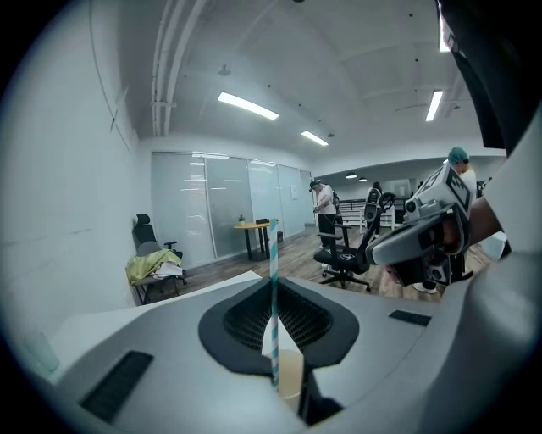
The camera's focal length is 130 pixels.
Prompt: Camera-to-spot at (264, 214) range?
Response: 3.27 metres

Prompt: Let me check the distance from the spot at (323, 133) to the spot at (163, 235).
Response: 5.19 metres

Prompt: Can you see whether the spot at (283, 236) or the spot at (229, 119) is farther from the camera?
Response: the spot at (283, 236)

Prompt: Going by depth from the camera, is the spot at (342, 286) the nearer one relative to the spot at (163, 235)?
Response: yes

